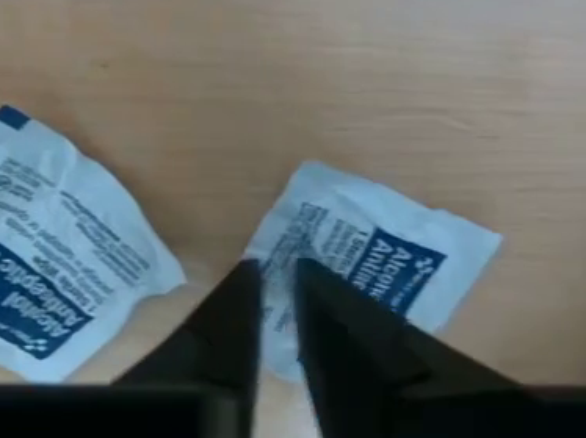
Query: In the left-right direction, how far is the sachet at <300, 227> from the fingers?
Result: 0.005 m to the right
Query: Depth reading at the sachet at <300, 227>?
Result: approximately 0.106 m
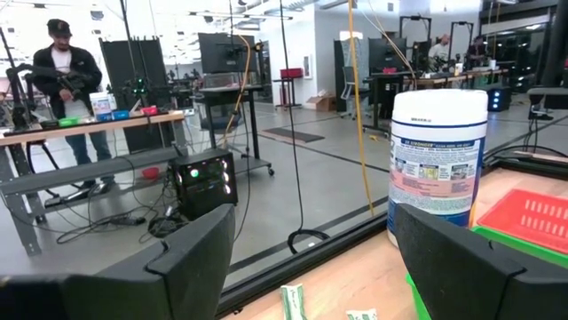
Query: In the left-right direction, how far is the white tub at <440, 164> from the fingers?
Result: 0.159 m to the right
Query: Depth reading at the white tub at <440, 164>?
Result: approximately 0.315 m
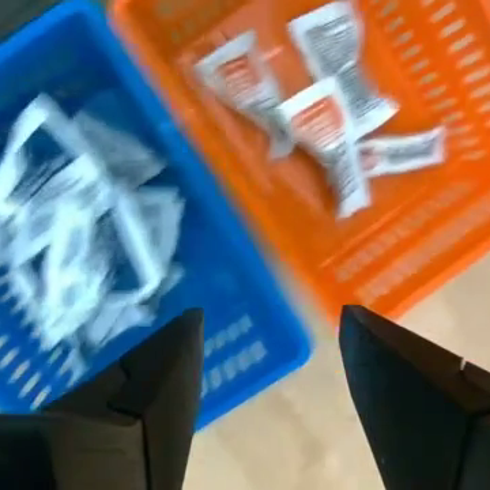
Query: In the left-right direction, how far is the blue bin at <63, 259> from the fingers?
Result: 0.073 m to the left
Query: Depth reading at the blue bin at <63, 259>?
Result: approximately 0.167 m
